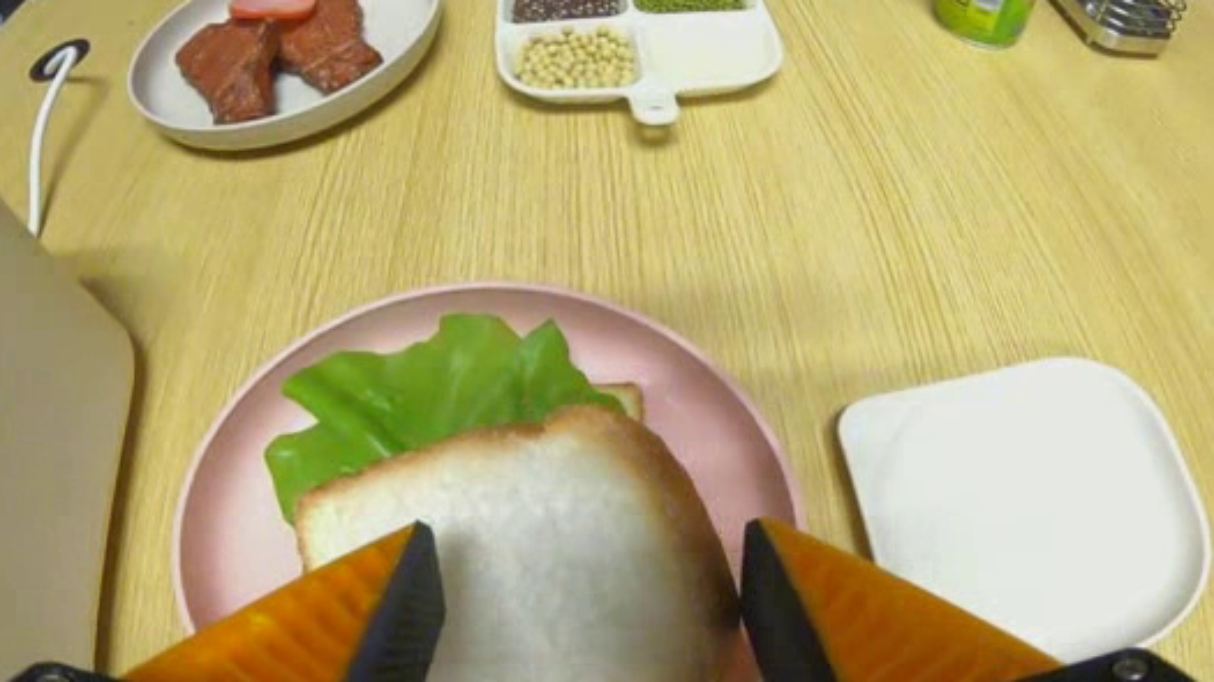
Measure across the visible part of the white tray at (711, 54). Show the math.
Actual size ≈ 17.0 cm
Edges: (493, 38), (778, 38)
Size in pixels = 778 - 493 = 285 px
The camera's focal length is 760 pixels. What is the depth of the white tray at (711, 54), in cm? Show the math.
Depth = focal length × actual size / size in pixels = 760 × 17.0 / 285 = 45.3 cm
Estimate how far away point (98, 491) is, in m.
0.221
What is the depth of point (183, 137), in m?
0.379
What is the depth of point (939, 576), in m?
0.217
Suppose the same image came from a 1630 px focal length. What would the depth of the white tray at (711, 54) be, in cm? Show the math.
Depth = focal length × actual size / size in pixels = 1630 × 17.0 / 285 = 97.2 cm
